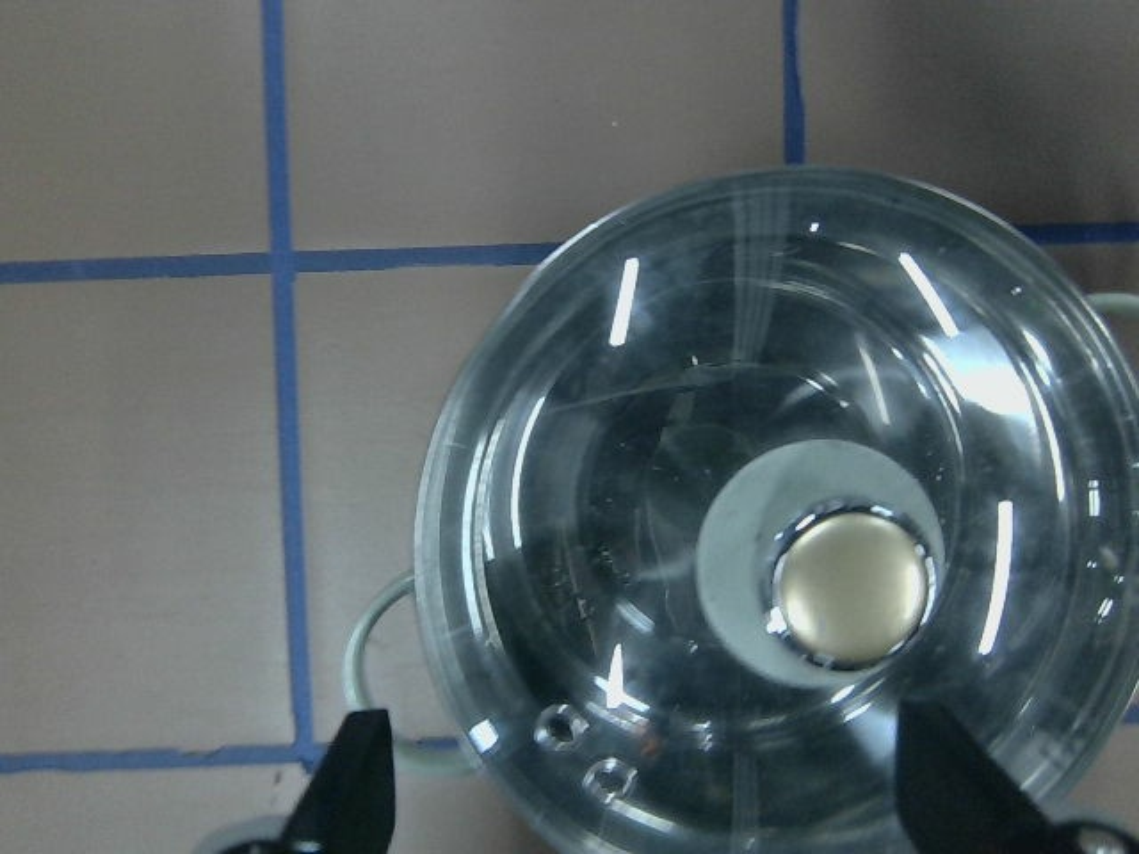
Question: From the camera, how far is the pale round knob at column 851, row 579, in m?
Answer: Around 0.204 m.

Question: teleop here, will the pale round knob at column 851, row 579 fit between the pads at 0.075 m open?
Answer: Yep.

